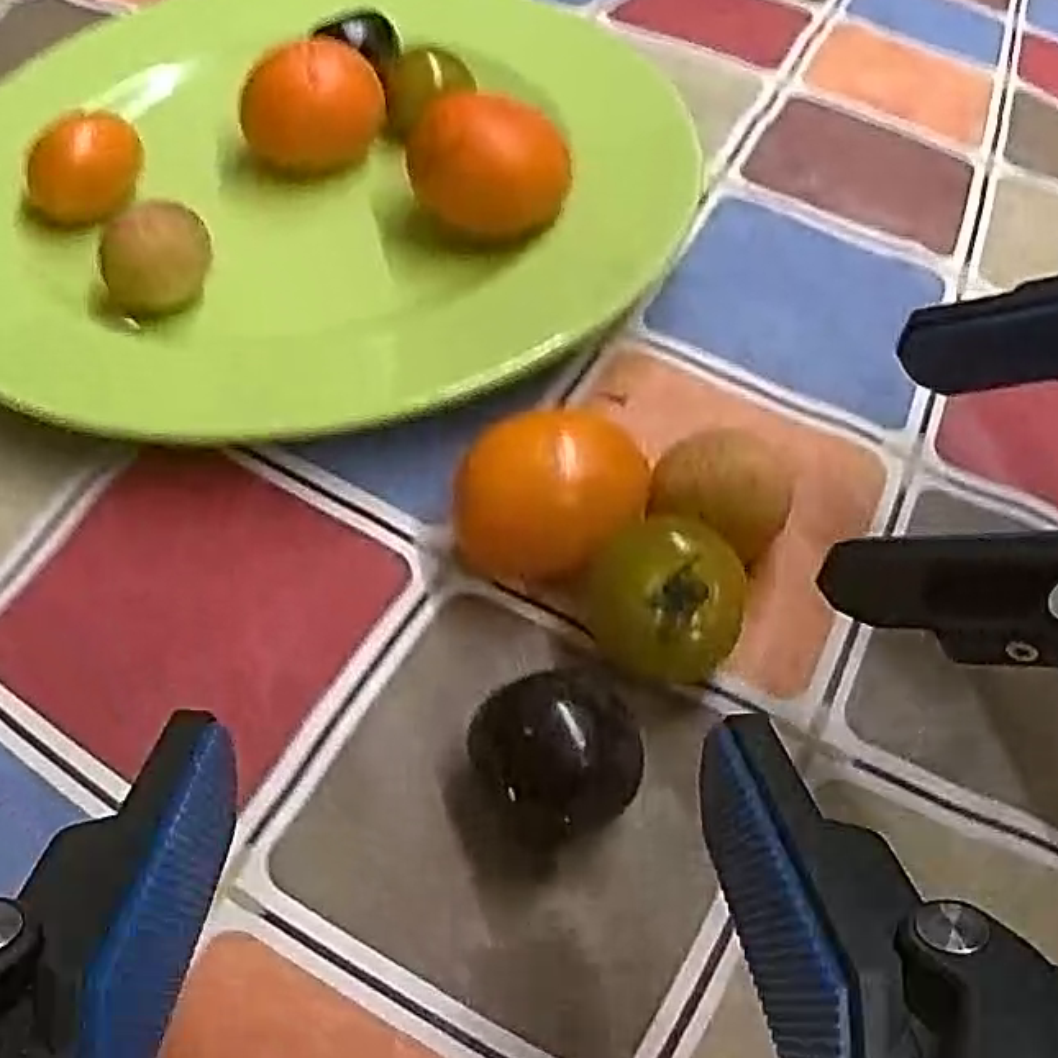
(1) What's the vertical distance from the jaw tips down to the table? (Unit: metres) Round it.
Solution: 0.04 m
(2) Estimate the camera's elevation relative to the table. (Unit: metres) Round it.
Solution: 0.16 m
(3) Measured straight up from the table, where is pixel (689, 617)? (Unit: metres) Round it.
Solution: 0.02 m
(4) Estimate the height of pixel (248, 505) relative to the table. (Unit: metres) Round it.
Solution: 0.00 m
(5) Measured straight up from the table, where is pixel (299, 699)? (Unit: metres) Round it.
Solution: 0.00 m
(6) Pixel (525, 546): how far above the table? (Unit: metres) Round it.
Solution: 0.02 m
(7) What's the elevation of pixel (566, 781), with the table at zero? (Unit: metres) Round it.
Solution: 0.02 m
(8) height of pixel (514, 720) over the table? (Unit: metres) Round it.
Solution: 0.02 m
